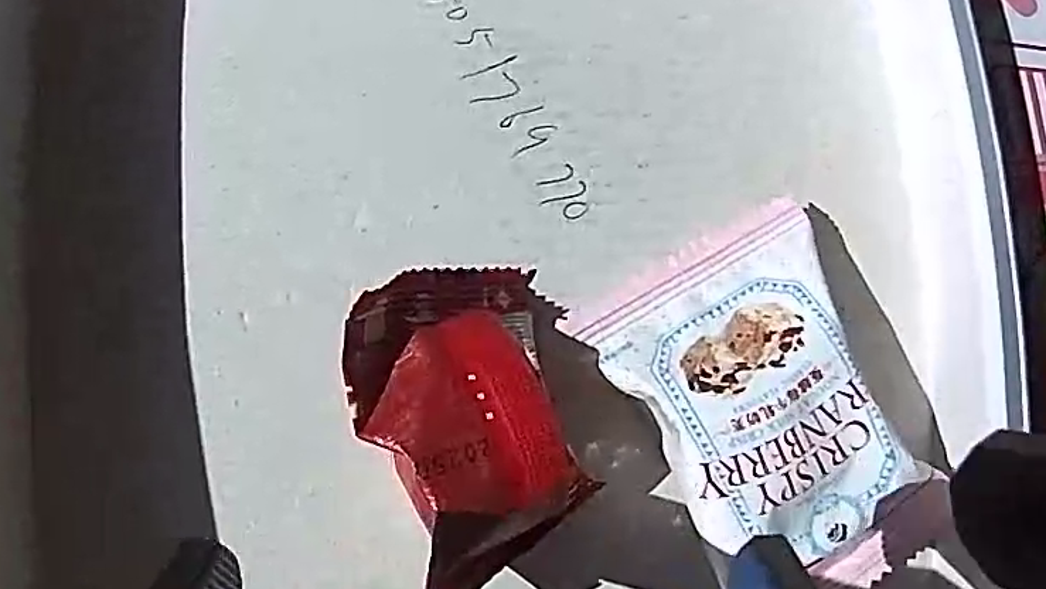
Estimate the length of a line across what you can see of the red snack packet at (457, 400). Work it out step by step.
Actual span ≈ 5.5 cm
Opposite edges: (417, 272), (509, 562)
Span in the image = √((509 − 417)² + (562 − 272)²) = 304 px
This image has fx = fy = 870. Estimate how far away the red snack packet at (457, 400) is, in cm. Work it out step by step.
Depth = focal length × actual span ÷ span in the image = 870 × 5.5 ÷ 304 = 15.7 cm
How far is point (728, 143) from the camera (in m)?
0.184
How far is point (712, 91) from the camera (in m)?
0.185
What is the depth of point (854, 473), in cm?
16.0
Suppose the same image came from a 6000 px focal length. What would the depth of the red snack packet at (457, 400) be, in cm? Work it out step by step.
Depth = focal length × actual span ÷ span in the image = 6000 × 5.5 ÷ 304 = 108.6 cm
